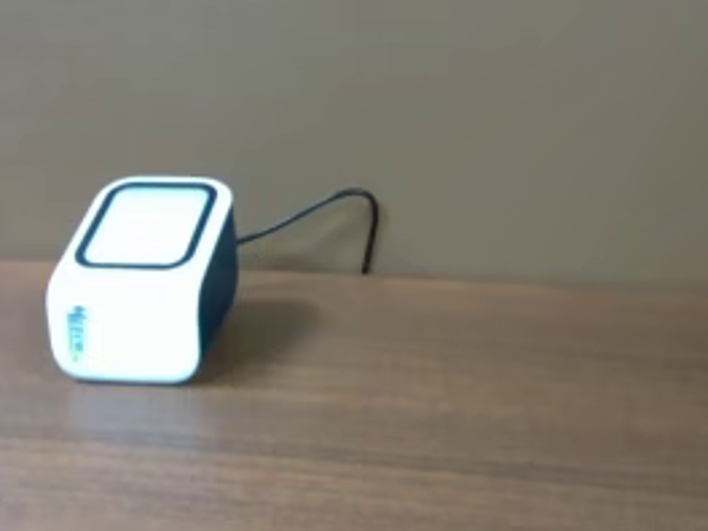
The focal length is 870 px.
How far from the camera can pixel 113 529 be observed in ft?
1.293

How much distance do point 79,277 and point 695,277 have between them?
1.336ft

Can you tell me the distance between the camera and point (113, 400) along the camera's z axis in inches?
19.53

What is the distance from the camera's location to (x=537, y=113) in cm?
57.8

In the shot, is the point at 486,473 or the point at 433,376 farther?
the point at 433,376

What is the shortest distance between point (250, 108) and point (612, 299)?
284 millimetres

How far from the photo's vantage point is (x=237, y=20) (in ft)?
1.968

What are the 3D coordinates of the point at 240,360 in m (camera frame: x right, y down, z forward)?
(-0.067, 0.058, 0.531)

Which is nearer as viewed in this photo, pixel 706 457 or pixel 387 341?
pixel 706 457

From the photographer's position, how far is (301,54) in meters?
0.599

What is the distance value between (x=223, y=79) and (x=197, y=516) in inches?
12.89

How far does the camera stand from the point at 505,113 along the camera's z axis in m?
0.583

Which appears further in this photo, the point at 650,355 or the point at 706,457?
the point at 650,355

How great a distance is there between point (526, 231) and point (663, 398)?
0.184 meters

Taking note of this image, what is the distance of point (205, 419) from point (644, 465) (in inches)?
9.07

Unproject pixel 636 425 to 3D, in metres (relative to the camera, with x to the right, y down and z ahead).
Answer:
(0.150, 0.084, 0.444)

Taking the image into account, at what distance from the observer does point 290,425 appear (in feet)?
1.524

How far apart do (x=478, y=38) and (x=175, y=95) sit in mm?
216

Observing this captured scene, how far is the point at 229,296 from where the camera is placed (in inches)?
22.16

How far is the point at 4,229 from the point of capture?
27.83 inches

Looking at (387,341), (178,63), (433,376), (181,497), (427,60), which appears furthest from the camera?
(178,63)

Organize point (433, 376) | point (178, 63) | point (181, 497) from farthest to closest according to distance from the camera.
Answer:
point (178, 63), point (433, 376), point (181, 497)

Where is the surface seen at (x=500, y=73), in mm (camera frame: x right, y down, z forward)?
(97, -126, 574)
